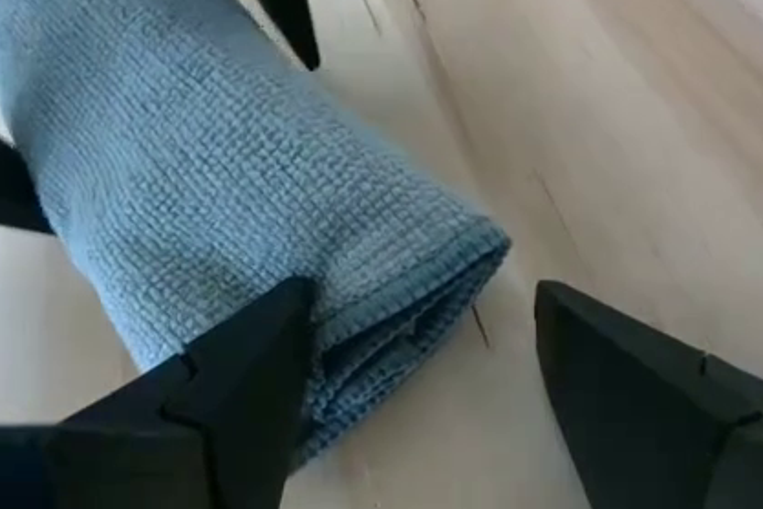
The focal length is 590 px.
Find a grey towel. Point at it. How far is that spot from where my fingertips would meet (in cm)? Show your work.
Where the fingertips would meet: at (424, 305), depth ≈ 11.0 cm
Grey towel: at (224, 187), depth ≈ 11.2 cm
Forward = object depth − fingertip depth = 11.2 − 11.0 = 0.2 cm
Right of the fingertips ≈ -3.8 cm
Down from the fingertips ≈ -2.2 cm
Straight-line distance = √(forward² + right² + down²) = √(0.2² + (-3.8)² + (-2.2)²) = 4.4 cm
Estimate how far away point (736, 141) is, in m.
0.115
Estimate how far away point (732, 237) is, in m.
0.107
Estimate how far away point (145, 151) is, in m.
0.120
